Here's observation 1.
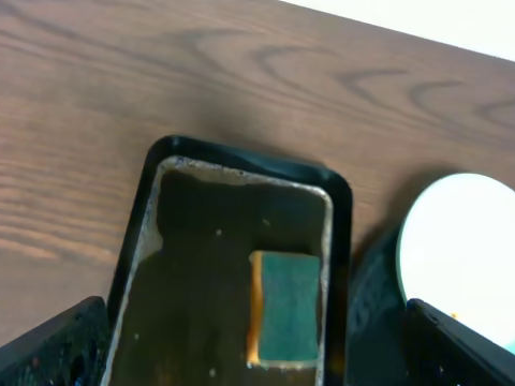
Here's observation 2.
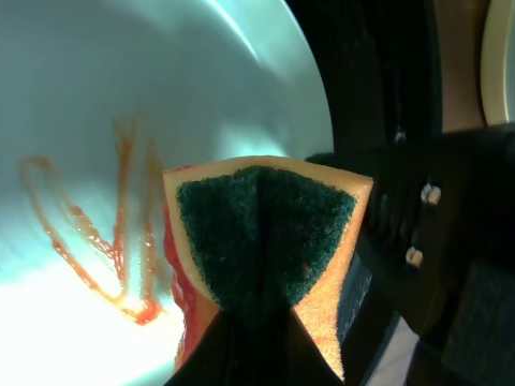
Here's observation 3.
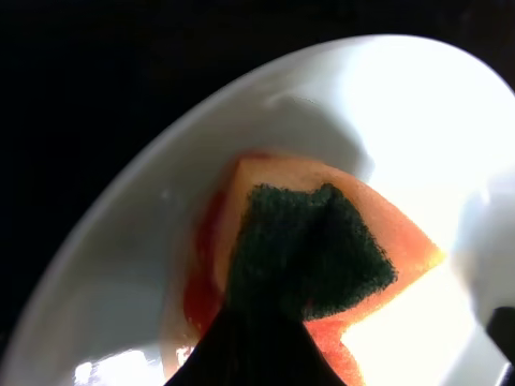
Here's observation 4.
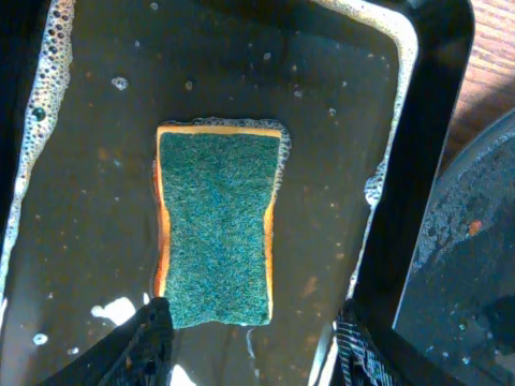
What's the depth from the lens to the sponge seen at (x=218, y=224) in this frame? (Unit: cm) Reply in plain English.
Depth: 14.9 cm.
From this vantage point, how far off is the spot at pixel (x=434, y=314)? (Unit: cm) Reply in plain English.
20.6 cm or so.
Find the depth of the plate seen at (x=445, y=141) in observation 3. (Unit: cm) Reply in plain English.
I'd estimate 12.6 cm.
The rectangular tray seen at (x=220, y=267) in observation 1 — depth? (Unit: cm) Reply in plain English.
Roughly 30.4 cm from the viewpoint.
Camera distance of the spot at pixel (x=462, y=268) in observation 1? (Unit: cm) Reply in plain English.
The depth is 34.8 cm.
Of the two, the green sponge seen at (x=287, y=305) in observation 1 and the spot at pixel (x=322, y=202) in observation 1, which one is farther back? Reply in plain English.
The farther one is the spot at pixel (x=322, y=202) in observation 1.
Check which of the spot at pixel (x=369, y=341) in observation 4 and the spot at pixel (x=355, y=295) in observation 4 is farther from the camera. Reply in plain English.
Probably the spot at pixel (x=355, y=295) in observation 4.
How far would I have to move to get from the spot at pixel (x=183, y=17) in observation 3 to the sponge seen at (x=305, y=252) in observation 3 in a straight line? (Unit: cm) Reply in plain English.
I get 6.3 cm.
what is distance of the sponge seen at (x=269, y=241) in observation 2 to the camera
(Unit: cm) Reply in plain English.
8.0 cm or so.
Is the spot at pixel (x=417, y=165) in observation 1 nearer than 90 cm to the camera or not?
Yes.
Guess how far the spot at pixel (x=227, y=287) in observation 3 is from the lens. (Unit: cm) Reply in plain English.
8.8 cm.
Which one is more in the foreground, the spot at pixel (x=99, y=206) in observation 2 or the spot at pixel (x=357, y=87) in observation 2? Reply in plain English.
The spot at pixel (x=99, y=206) in observation 2, it seems.
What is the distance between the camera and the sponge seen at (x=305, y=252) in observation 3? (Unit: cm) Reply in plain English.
Estimated at 9.1 cm.
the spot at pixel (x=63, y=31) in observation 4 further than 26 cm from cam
No.
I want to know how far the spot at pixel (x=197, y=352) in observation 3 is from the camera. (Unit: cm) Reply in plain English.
Looks like 6.3 cm.
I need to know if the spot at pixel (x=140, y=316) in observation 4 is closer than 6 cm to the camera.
No.
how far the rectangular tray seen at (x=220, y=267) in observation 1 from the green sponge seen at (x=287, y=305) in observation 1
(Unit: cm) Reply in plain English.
That's roughly 6.6 cm.
